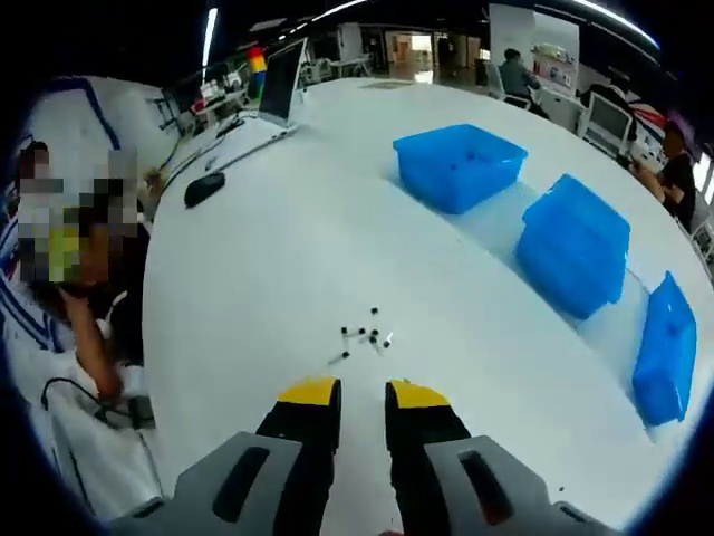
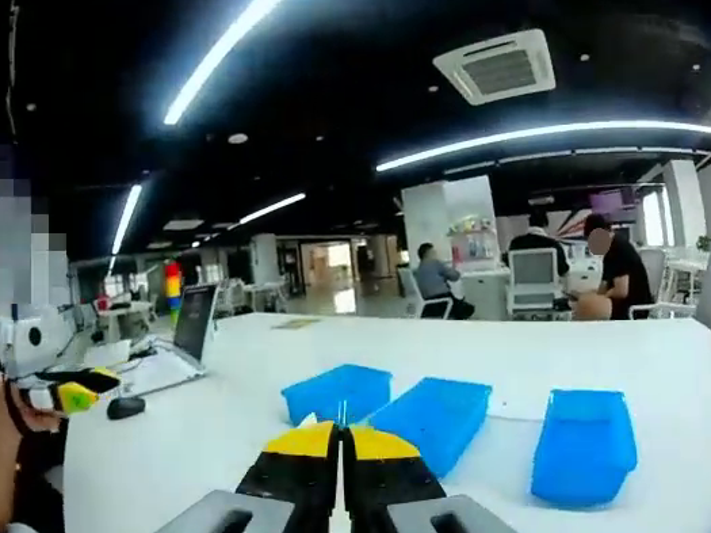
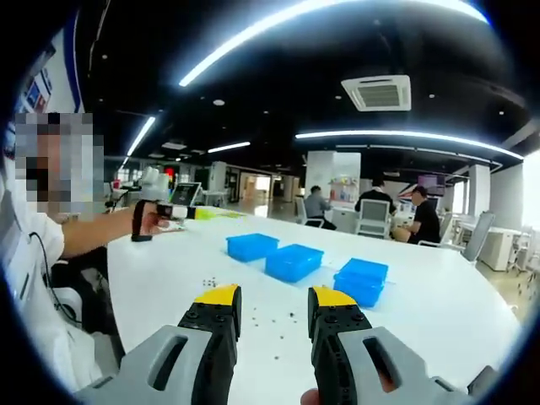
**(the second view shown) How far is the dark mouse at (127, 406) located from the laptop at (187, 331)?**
About 39.6 cm.

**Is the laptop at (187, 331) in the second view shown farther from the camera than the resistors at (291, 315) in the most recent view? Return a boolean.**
True

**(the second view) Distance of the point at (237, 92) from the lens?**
About 212.2 cm.

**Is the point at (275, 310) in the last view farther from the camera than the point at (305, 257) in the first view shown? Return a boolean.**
True

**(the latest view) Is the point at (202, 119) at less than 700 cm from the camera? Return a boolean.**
True

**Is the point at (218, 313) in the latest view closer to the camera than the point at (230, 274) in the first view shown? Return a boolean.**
True

